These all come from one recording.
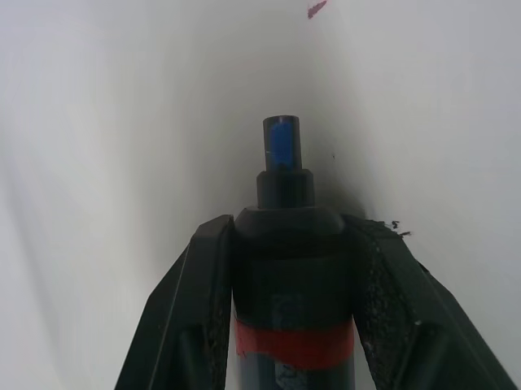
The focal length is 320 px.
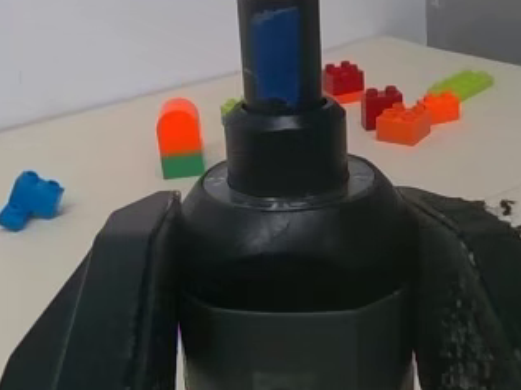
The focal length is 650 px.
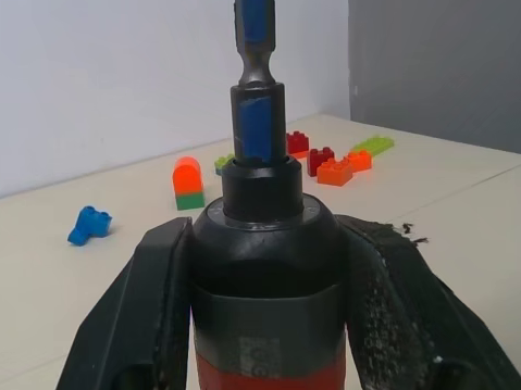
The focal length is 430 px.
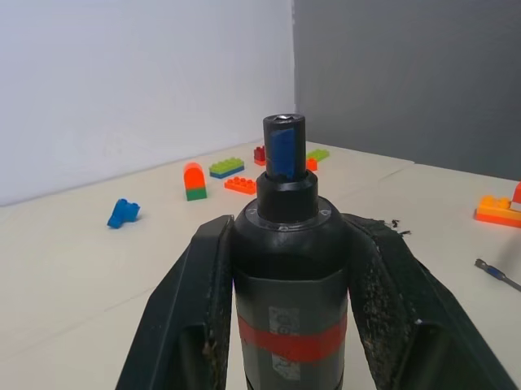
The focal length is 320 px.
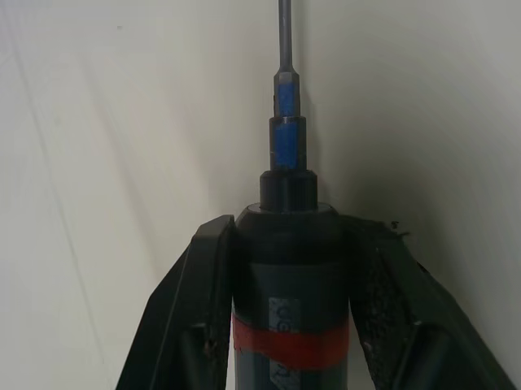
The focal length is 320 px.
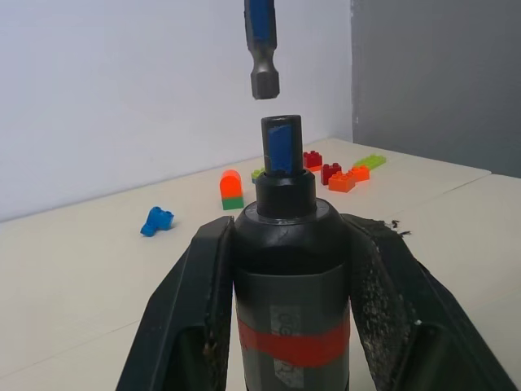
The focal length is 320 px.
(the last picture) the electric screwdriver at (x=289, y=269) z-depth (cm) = 8
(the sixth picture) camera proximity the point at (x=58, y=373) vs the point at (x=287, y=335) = point at (x=287, y=335)
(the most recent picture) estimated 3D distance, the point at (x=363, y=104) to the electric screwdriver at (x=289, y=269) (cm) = 79
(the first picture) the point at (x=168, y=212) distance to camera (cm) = 13
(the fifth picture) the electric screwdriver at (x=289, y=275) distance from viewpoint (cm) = 8
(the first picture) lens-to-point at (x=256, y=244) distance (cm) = 8
